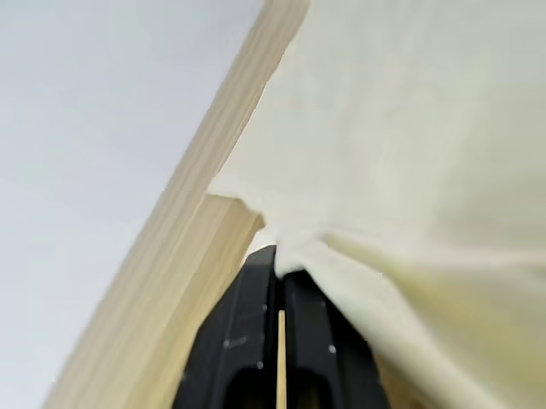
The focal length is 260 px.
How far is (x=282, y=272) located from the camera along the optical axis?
2.84 inches

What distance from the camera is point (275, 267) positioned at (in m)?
0.073

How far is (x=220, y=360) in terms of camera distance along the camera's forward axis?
2.06 inches

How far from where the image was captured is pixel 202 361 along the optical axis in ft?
0.175

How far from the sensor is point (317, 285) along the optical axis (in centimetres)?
6.8

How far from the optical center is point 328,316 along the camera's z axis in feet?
0.193

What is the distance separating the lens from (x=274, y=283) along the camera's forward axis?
7.0cm

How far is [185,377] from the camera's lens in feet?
0.167
